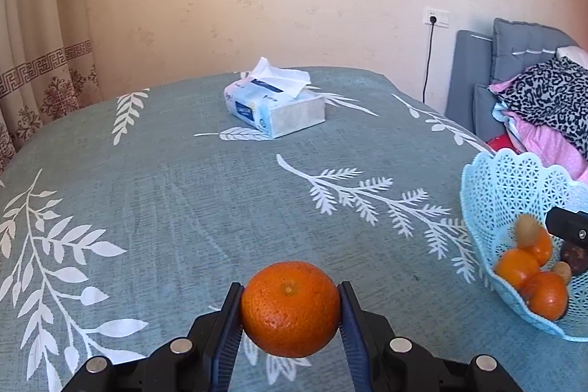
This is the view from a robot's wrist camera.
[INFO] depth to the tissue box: 35 centimeters
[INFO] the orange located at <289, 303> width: 4 centimeters
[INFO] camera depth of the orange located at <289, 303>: 10 centimeters
